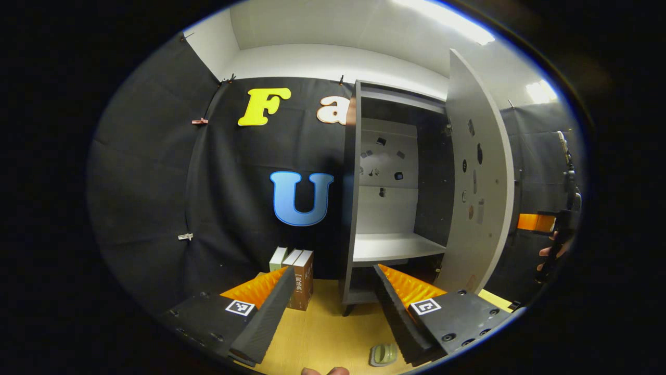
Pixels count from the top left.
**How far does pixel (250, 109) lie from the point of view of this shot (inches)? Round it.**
Roughly 31 in.

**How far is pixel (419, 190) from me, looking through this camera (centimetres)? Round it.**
The depth is 75 cm.

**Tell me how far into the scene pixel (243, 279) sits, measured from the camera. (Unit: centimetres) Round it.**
Roughly 75 cm.

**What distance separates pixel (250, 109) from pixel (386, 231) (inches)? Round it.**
42 in

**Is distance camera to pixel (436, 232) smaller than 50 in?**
Yes

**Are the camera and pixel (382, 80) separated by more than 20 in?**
Yes

